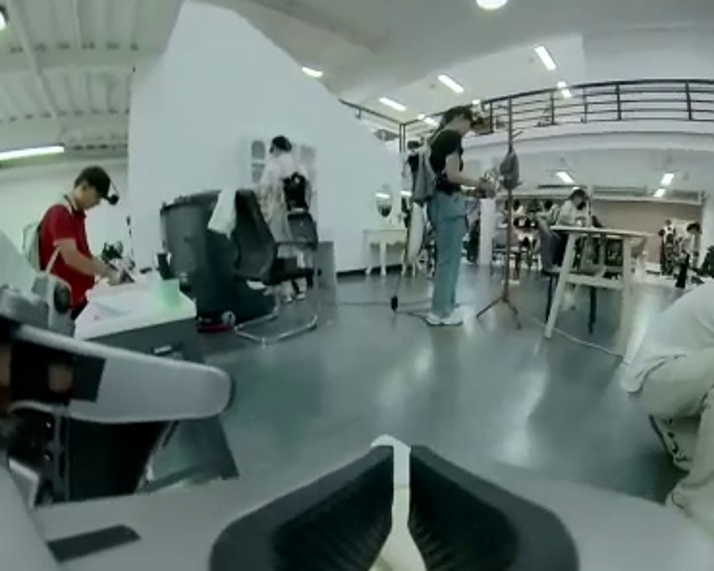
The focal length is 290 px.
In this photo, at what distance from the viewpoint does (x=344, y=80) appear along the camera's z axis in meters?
7.38

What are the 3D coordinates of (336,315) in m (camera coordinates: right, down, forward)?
(-0.183, 0.266, 2.586)

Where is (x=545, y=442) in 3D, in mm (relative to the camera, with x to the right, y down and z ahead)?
(675, 583, 842)

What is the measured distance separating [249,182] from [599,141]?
5.56m

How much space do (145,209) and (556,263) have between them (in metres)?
3.53

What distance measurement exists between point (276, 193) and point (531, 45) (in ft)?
20.67

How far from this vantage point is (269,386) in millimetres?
1418

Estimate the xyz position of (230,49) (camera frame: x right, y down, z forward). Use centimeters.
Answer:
(-158.5, -278.6, 286.1)

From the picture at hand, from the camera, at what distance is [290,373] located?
5.122 feet

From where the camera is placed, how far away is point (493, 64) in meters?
5.48

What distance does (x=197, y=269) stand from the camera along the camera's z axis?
6.849 feet

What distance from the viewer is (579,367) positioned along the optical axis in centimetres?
128.3

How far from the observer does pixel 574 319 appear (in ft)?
6.58

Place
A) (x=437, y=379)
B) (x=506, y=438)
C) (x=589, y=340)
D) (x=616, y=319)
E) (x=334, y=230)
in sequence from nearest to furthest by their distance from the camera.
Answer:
(x=506, y=438), (x=437, y=379), (x=589, y=340), (x=616, y=319), (x=334, y=230)

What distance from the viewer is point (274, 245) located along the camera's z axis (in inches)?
71.53

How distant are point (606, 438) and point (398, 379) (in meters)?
0.98

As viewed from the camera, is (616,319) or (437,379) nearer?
(437,379)

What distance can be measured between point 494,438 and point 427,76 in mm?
8321

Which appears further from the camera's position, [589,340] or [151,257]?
[151,257]

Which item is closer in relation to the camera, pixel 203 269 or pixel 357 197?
pixel 203 269

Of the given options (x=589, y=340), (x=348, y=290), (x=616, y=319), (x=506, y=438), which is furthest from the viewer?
(x=348, y=290)

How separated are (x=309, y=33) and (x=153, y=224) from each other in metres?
6.11

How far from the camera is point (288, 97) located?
3.47 metres
